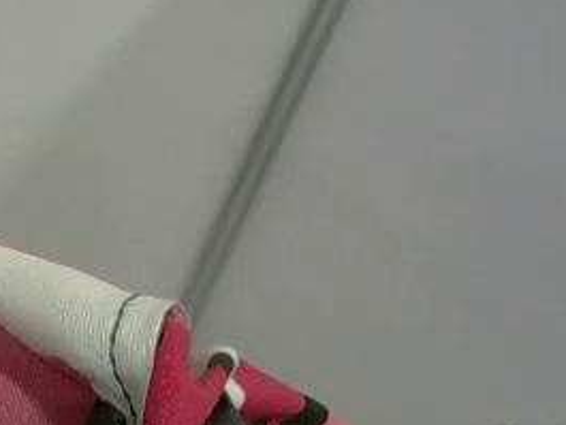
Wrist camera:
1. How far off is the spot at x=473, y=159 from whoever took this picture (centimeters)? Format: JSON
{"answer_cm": 89.5}
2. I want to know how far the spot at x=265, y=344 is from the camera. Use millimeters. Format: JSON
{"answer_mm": 1047}
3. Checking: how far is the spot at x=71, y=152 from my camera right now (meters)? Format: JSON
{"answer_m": 0.776}
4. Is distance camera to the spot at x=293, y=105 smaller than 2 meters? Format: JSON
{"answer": true}
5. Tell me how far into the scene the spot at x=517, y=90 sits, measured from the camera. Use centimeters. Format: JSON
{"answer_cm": 87.1}
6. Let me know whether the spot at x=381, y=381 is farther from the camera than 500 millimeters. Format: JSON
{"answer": true}
